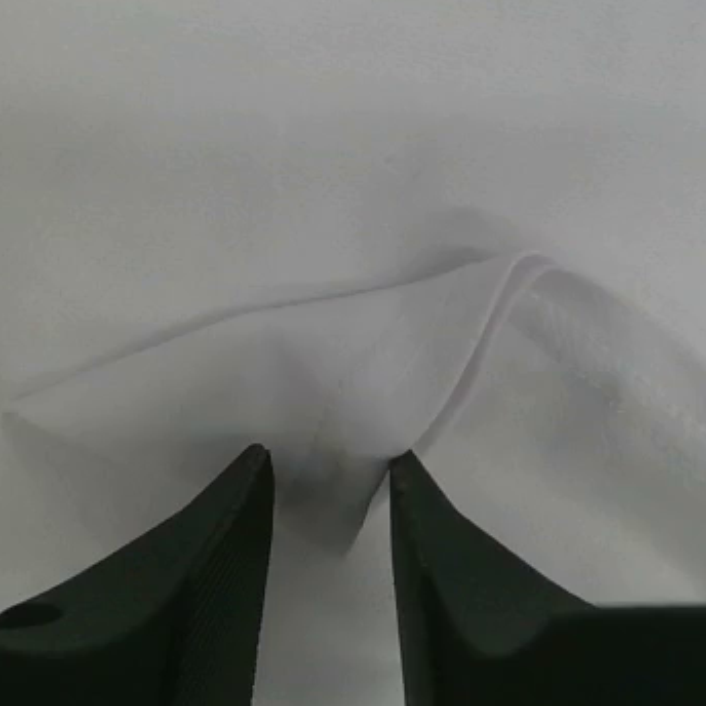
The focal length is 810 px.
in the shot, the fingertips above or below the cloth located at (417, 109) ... Below.
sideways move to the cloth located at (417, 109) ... Right: 0.7 in.
